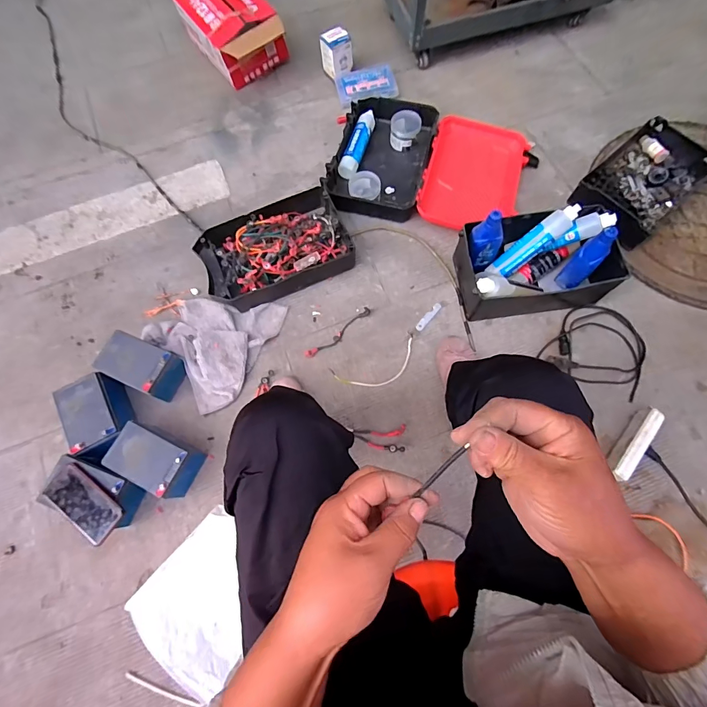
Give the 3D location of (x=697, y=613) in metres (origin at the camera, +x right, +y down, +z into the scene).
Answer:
(0.208, 0.157, 0.231)

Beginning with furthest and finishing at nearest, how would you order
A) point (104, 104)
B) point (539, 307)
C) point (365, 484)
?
point (104, 104) > point (539, 307) > point (365, 484)

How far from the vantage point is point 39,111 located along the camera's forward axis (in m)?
1.196

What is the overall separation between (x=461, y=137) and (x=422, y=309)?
51.1 centimetres

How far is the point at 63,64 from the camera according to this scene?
1.274m

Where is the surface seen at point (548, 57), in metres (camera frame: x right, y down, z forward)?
(0.591, -0.897, 1.164)

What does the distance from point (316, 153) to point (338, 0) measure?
2.208ft

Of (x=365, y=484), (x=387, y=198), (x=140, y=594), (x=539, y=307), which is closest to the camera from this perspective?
(x=365, y=484)

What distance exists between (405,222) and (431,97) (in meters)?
0.483

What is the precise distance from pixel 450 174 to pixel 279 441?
3.024 ft

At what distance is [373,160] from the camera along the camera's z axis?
109.4cm

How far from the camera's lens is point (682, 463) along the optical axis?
80.2cm

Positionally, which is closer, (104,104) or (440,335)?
(440,335)

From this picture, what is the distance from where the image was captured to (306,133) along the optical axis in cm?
113.9

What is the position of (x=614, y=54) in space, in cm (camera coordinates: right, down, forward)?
(80.9, -92.8, 119.1)

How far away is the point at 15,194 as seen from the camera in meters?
1.117

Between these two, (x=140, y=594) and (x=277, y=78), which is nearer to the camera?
(x=140, y=594)

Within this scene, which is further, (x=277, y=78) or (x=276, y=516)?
(x=277, y=78)

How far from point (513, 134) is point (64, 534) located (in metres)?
1.452

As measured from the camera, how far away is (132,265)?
1.015 meters

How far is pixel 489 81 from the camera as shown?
119.3 centimetres

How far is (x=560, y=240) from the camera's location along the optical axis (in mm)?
854

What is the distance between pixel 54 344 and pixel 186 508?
1.726ft
